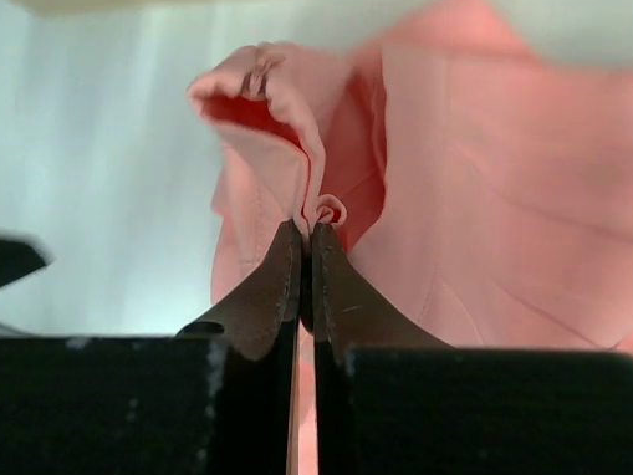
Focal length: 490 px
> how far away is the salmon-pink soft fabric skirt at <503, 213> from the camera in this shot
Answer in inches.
The camera is 11.7 in from the salmon-pink soft fabric skirt at <503, 213>.
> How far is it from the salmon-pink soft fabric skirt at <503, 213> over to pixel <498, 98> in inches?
I'd say 2.7 in.
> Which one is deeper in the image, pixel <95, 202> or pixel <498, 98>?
That would be pixel <95, 202>.
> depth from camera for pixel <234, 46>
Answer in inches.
That's 14.4 in.
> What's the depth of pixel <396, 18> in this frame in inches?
About 12.6 in from the camera.
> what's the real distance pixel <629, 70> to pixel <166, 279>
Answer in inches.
roughly 13.3 in
